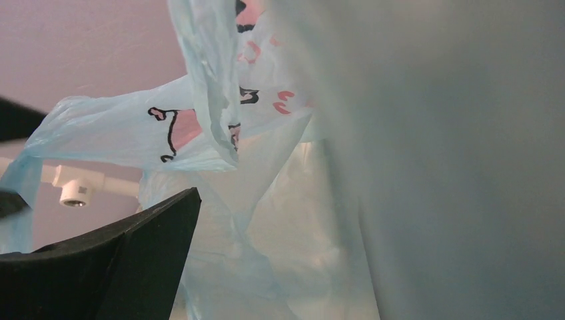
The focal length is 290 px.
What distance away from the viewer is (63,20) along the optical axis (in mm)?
476

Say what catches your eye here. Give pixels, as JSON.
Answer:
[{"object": "plastic bag", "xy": [280, 199]}]

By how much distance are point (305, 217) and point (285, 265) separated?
0.058 meters

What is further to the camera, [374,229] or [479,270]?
[374,229]

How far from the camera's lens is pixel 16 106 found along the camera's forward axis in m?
0.200

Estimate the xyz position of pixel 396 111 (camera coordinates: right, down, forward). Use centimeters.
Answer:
(10.6, -4.7, 28.3)

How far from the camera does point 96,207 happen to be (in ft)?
1.501

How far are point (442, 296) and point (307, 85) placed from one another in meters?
0.269

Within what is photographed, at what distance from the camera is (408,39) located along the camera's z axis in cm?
29.5

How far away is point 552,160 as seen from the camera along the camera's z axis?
0.193 metres

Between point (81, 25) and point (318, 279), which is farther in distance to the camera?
point (81, 25)

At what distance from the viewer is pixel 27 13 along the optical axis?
44.9cm

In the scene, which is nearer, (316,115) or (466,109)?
(466,109)

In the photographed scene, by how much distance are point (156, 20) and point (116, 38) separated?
83mm

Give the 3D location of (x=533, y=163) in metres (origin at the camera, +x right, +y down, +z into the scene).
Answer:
(0.171, 0.003, 0.199)

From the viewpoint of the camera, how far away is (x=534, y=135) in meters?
0.203

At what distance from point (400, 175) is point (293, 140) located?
14.1 centimetres

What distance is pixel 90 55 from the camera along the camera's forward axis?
1.685 feet
